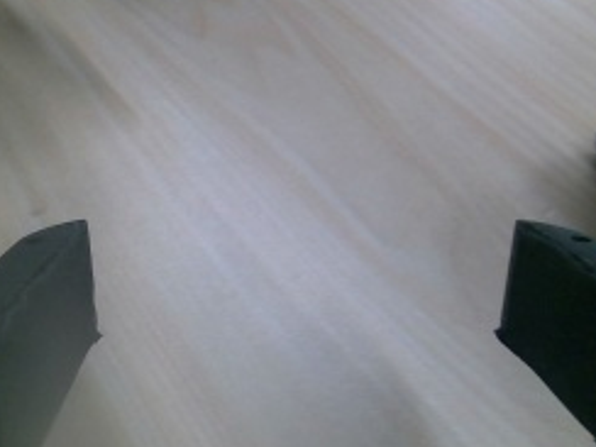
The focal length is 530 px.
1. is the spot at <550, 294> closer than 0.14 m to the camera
yes
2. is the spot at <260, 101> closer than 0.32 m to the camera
yes
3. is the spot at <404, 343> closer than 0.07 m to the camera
no
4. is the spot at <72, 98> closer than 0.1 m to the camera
no
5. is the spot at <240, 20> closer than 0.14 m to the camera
no
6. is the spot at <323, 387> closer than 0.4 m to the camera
yes
